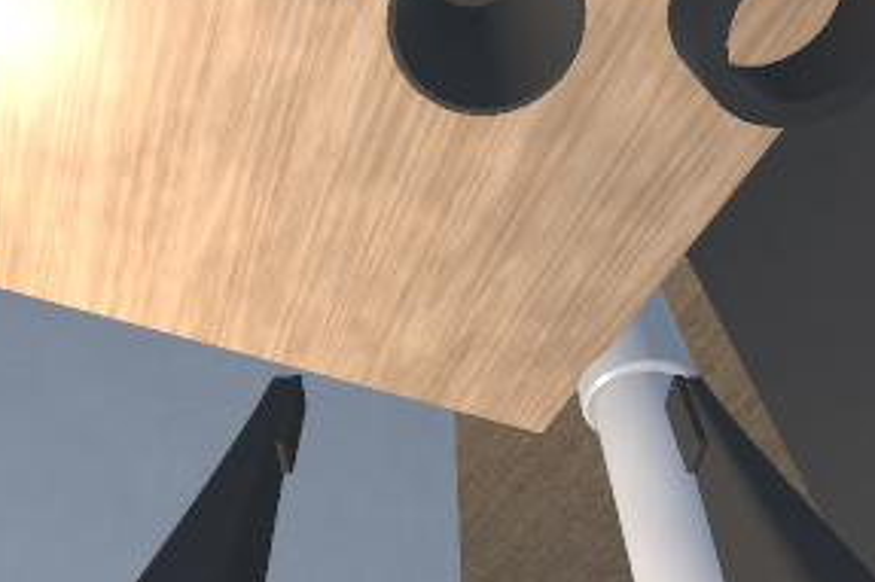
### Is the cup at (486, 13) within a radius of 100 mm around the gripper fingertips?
no

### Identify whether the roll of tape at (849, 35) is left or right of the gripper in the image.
right

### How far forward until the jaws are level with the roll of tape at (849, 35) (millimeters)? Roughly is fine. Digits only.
224

